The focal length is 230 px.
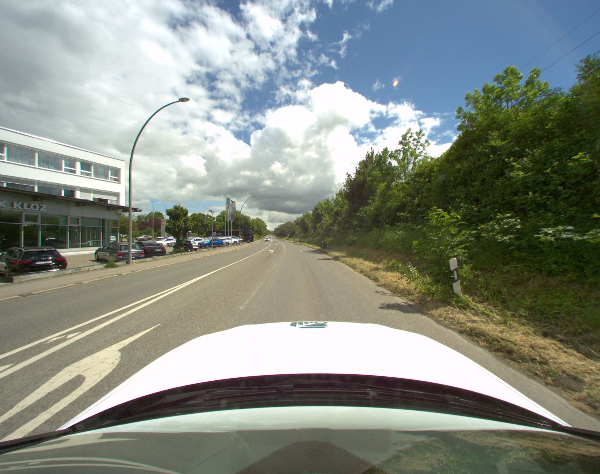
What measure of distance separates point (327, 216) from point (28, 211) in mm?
42982

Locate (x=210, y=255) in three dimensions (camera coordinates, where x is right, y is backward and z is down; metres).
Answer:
(-8.33, -21.61, 1.69)

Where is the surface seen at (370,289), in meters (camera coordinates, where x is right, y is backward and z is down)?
(1.97, -6.31, 1.43)

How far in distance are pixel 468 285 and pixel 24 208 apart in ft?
97.1

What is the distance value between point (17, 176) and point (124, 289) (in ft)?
82.3

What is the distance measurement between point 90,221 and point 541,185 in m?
34.5

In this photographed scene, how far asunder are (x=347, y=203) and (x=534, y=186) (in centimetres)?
2263

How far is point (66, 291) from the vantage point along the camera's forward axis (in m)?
7.28

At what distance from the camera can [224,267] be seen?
477 inches

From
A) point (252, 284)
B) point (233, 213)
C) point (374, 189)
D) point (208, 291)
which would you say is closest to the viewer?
point (208, 291)

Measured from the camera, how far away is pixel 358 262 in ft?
36.0

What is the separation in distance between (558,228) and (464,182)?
4.58 meters

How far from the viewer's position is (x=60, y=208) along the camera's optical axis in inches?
858

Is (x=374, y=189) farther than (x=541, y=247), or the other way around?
(x=374, y=189)

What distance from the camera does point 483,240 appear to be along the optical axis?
5811mm

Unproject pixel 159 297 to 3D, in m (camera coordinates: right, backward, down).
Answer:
(-3.62, -6.01, 1.54)

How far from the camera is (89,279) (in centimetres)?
919

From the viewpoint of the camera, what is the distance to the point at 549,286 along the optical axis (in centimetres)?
393

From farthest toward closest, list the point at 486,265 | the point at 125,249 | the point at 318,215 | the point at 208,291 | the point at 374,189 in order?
the point at 318,215, the point at 374,189, the point at 125,249, the point at 208,291, the point at 486,265

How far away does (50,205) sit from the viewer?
20.9 metres

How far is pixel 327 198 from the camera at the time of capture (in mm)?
42588

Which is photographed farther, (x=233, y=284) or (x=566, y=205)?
(x=233, y=284)

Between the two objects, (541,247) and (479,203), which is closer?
(541,247)
